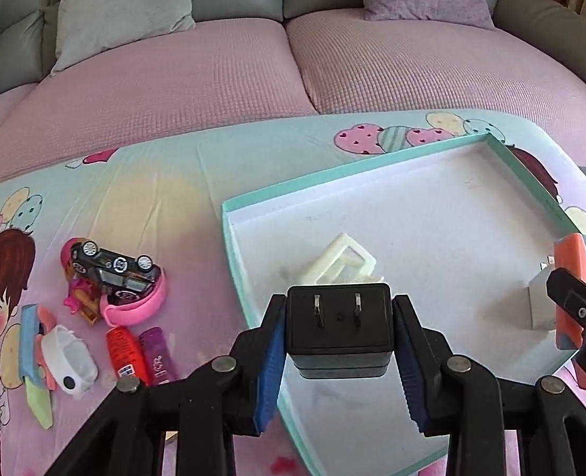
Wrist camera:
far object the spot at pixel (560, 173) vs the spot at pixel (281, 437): spot at pixel (560, 173)
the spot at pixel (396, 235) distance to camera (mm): 260
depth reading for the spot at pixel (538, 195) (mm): 251
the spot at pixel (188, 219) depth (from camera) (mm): 287
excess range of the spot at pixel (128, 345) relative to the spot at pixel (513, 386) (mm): 144
